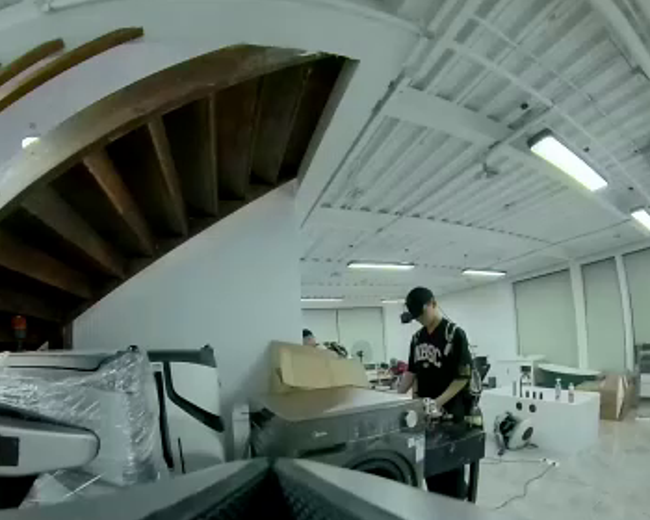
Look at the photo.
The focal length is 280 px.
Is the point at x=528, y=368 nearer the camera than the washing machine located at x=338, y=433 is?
nope

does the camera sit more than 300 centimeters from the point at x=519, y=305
yep

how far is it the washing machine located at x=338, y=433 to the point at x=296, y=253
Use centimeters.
I'd say 168.6 centimeters.

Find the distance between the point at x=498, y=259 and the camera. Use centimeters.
It's about 511.7 centimeters away.

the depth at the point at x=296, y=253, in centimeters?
The depth is 232.7 centimeters.

